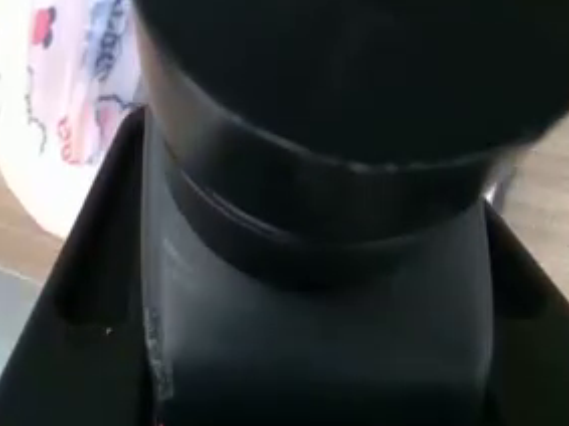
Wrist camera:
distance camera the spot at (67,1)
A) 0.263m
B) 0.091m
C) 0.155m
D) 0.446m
D
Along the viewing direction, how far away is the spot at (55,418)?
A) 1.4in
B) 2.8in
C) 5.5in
B
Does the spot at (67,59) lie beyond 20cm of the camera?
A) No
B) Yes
B
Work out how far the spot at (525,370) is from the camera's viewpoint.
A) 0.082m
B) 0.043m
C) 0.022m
A
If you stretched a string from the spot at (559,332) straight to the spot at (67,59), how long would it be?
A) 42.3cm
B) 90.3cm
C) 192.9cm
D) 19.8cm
A
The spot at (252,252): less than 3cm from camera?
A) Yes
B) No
B
